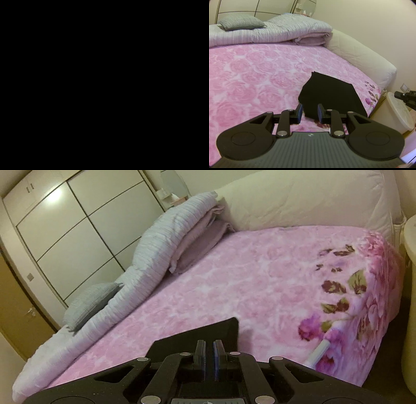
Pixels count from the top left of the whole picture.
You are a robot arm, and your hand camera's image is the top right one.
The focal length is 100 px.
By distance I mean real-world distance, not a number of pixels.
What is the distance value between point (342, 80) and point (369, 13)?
38.29 inches

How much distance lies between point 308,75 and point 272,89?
216 mm

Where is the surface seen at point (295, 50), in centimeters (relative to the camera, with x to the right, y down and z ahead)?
(-13.0, -26.4, 76.6)

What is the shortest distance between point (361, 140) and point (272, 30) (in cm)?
86.6

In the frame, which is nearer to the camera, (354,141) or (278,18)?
(354,141)

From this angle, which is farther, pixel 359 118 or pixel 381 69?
pixel 381 69

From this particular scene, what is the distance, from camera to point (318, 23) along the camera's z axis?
92.8 cm

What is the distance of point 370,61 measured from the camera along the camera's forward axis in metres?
0.835

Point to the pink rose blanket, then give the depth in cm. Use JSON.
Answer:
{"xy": [254, 80], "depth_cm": 34.6}

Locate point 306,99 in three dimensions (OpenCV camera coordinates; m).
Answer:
(-0.016, 0.058, 0.323)

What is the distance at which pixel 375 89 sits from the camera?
669 mm

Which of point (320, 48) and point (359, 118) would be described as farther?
point (320, 48)

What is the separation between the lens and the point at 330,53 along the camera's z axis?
1031 millimetres

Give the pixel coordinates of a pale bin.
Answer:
(399, 111)

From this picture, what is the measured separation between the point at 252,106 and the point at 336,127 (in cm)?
28.2

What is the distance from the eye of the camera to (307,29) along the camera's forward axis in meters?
0.857

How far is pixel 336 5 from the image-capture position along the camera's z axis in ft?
3.575

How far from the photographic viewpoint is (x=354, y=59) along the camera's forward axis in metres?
0.949

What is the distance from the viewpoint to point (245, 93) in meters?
0.279
